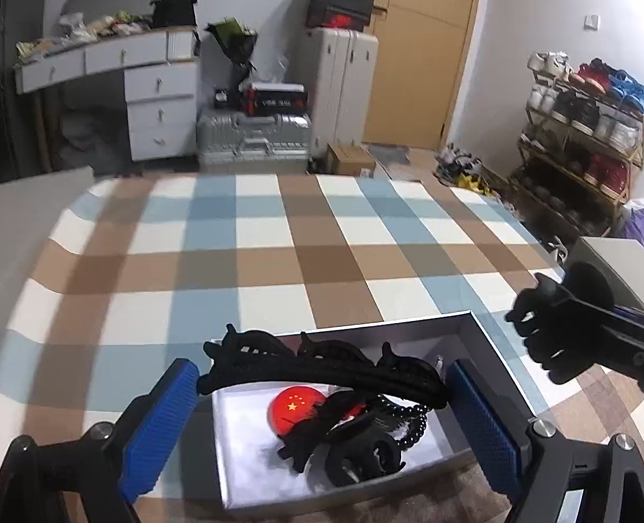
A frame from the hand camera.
[request] Give the depth of pixel 379,466 relative to the camera. Use m.
[reply] 0.16 m
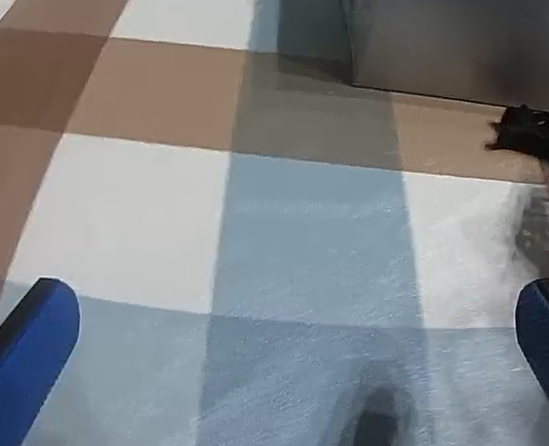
[request] Give the depth of pixel 30,344 relative to the camera. Use m.
[reply] 0.09 m
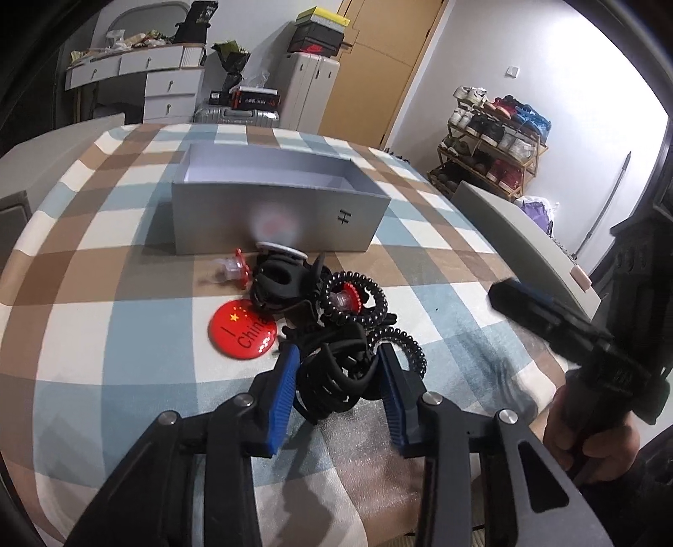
[request] Give the depth of pixel 508,113 relative to the camera. Use m.
[reply] 1.00 m
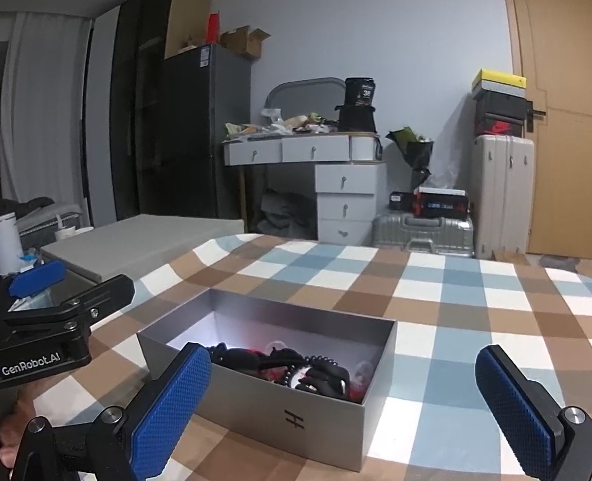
[request] Give the depth of pixel 351,10 relative to the camera. Use m.
[reply] 1.79 m
